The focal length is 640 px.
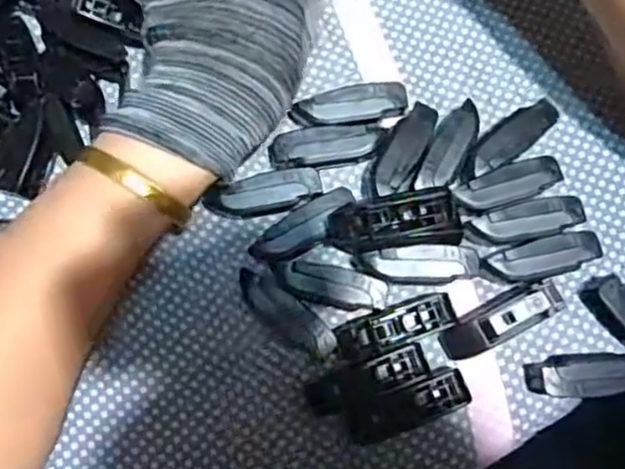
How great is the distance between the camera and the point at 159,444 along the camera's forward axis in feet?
0.964

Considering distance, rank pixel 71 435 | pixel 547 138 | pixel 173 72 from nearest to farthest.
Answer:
pixel 173 72, pixel 71 435, pixel 547 138

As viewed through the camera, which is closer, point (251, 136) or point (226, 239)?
point (251, 136)

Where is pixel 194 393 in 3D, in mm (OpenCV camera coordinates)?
(-55, 74, 300)

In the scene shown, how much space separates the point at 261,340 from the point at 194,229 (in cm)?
6.3

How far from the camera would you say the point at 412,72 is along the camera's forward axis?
1.083 feet

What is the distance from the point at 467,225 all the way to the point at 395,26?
0.372ft

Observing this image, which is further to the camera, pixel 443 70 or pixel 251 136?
pixel 443 70

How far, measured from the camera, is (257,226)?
315mm

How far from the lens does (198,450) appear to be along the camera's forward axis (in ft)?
0.967

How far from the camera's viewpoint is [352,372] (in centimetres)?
30.1

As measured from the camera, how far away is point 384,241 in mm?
298

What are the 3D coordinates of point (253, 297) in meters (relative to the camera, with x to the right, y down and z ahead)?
(-0.028, 0.030, 0.308)

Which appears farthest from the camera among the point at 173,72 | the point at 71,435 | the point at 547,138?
the point at 547,138

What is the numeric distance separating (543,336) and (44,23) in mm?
289

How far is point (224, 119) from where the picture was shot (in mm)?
262

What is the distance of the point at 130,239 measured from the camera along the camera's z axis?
10.27 inches

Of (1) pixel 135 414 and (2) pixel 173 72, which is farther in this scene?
(1) pixel 135 414

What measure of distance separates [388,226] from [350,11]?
0.122 m

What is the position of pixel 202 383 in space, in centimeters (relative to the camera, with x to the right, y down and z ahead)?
(-5.2, 7.0, 30.1)

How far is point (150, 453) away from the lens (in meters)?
0.293

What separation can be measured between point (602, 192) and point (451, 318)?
0.336 feet

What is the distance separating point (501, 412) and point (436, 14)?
20.2cm
